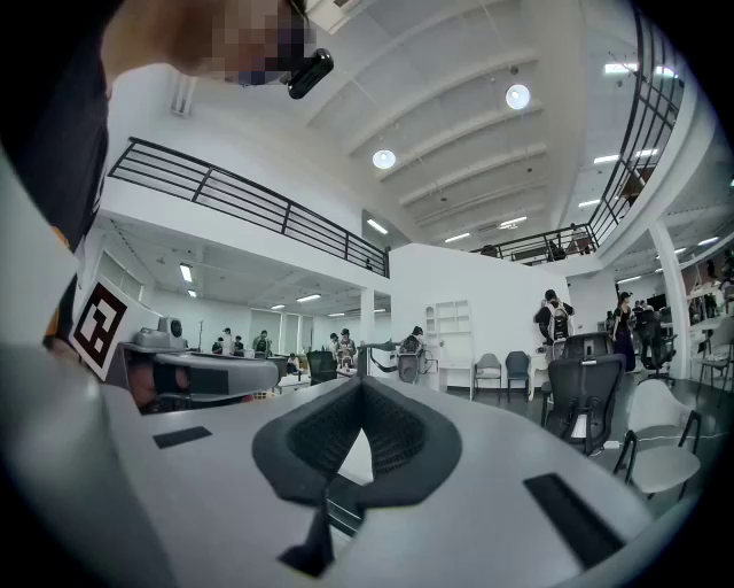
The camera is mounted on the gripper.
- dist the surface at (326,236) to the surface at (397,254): 1.87 metres.
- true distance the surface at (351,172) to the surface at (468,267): 3.72 metres.
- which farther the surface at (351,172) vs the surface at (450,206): The surface at (450,206).
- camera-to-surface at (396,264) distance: 4.27 metres.
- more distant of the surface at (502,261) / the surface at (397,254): The surface at (397,254).
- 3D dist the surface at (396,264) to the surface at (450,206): 3.13 metres.
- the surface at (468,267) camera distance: 3.23 metres.
